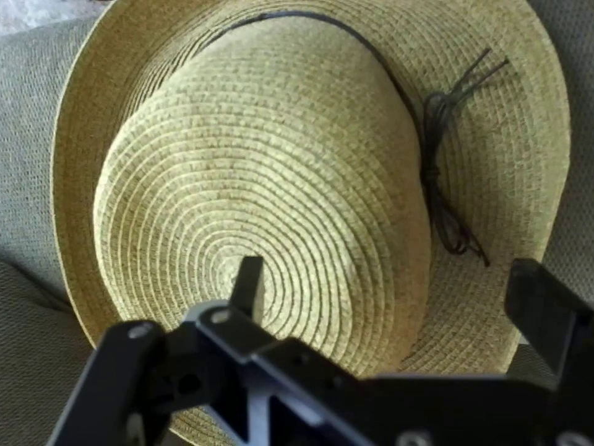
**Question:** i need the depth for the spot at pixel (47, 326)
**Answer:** Looks like 36.0cm.

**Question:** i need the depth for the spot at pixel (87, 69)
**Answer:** Looks like 27.7cm.

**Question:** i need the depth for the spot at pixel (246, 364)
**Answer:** Looks like 9.4cm.

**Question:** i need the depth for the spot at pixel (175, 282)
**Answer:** Looks like 20.8cm.

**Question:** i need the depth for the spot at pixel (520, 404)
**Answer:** Looks like 8.8cm.

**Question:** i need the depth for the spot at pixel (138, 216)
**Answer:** Looks like 19.9cm.

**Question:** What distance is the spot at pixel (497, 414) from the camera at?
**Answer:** That's 8.6cm.

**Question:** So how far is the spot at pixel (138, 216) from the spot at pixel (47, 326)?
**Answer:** My estimate is 22.3cm.

